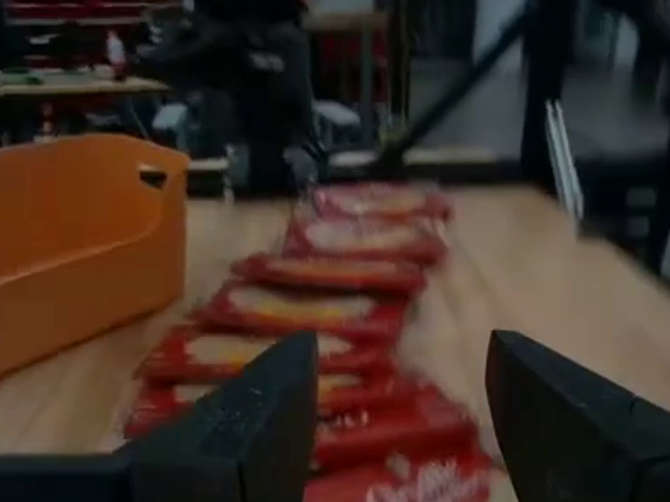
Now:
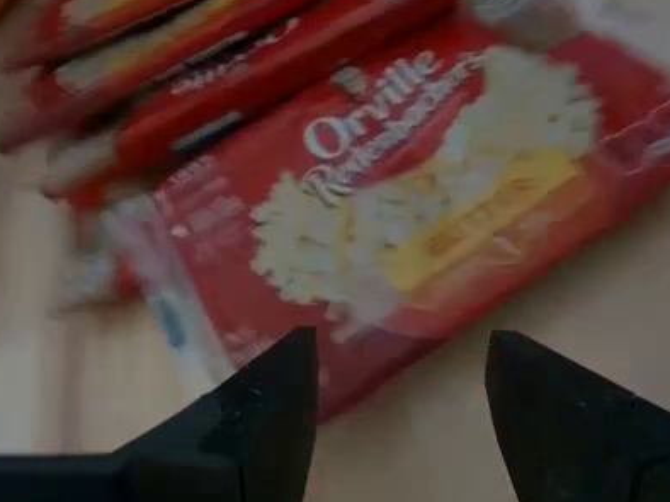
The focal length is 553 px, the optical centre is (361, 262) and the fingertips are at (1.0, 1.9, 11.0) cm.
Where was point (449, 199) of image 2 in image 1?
out of view
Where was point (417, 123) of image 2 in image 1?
out of view
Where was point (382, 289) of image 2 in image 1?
out of view
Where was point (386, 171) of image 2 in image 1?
out of view
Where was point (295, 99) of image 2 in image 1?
[360, 467]
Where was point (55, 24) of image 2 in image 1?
[181, 354]
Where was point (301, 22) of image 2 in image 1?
[370, 417]
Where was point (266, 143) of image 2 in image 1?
[338, 493]
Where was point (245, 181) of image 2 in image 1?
out of view
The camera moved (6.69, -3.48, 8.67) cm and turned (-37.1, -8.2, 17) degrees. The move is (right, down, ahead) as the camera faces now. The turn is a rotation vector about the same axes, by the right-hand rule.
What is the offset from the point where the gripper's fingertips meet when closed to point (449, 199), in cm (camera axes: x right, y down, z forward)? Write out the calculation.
In image 1: out of view, so can't triangulate
Estimated depth ≈ 17.0 cm
Right of the camera = (x - centre x) * depth / focal length = (449 - 361) * 17.0 / 553 = 2.7 cm
Down from the camera = (y - centre y) * depth / focal length = (199 - 262) * 17.0 / 553 = -1.9 cm
From the fingertips = (right, down, depth) - fingertips = (2.7, -1.9, 17.0) - (1.0, 1.9, 11.0) = (1.7, -3.8, 6.0) cm
If I closed now, would that point be between the fingertips? no
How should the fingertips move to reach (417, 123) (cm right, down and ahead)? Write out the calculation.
In image 1: out of view, so can't triangulate
Estimated depth ≈ 18.1 cm
Right of the camera = (x - centre x) * depth / focal length = (417 - 361) * 18.1 / 553 = 1.8 cm
Down from the camera = (y - centre y) * depth / focal length = (123 - 262) * 18.1 / 553 = -4.5 cm
From the fingertips = (right, down, depth) - fingertips = (1.8, -4.5, 18.1) - (1.0, 1.9, 11.0) = (0.8, -6.4, 7.1) cm
If I closed now, would that point be between the fingertips? no
